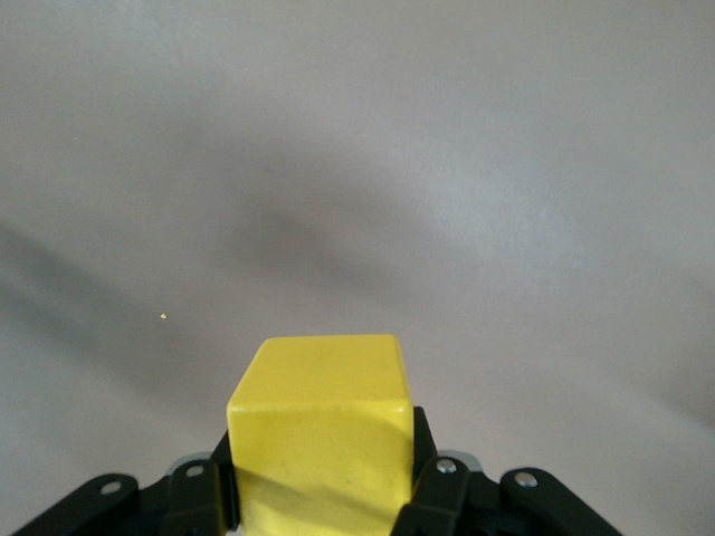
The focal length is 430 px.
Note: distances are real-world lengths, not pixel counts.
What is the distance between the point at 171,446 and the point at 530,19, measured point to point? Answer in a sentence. They're about 487mm apart.
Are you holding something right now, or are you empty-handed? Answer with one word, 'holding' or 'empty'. Holding
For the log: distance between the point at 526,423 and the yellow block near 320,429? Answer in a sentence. My estimate is 323mm.
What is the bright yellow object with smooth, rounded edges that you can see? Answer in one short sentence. It is a block.
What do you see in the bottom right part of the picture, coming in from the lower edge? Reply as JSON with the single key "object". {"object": "black gripper finger"}
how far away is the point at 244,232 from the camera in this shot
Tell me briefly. Around 373mm.
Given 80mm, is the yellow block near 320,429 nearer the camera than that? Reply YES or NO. NO.
